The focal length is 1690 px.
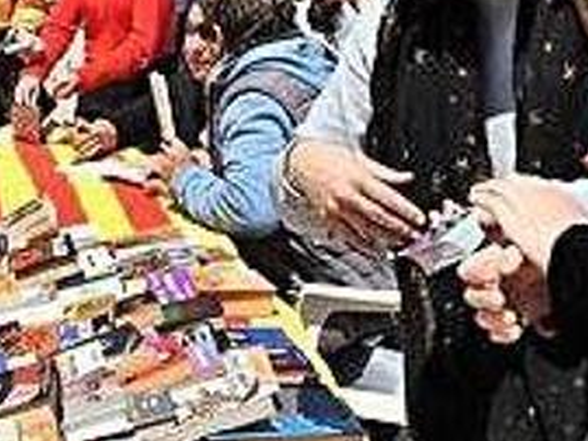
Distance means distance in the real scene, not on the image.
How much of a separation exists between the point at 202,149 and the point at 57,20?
2.65 feet

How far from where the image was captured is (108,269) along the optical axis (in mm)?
2890

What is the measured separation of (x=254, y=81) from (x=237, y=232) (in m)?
0.33

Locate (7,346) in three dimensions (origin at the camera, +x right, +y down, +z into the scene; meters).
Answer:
(-0.42, 0.19, 2.47)

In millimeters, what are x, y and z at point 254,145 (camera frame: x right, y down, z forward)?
(-82, -157, 3523)

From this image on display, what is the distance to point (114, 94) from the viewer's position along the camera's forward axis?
190 inches

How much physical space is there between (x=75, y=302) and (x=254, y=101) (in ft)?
3.27

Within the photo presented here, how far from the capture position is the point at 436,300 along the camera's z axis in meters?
2.19

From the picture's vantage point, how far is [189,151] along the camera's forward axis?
4226mm

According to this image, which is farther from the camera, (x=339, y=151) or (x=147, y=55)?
(x=147, y=55)

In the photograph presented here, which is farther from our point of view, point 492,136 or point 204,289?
point 204,289

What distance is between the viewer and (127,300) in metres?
2.67

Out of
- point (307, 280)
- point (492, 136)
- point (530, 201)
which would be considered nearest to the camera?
point (530, 201)

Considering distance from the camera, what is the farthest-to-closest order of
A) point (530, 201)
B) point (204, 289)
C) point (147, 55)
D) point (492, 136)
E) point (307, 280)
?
1. point (147, 55)
2. point (307, 280)
3. point (204, 289)
4. point (492, 136)
5. point (530, 201)

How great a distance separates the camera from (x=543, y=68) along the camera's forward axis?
211 cm

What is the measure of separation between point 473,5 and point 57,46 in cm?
305

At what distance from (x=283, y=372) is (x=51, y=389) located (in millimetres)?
357

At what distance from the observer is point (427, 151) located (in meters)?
2.18

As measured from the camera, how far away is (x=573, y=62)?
2102 mm

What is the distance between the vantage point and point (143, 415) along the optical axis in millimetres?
2104

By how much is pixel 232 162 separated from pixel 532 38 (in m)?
1.48

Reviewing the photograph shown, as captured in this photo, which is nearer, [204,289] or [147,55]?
[204,289]

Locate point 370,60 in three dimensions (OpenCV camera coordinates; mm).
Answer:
(103, -220, 2335)
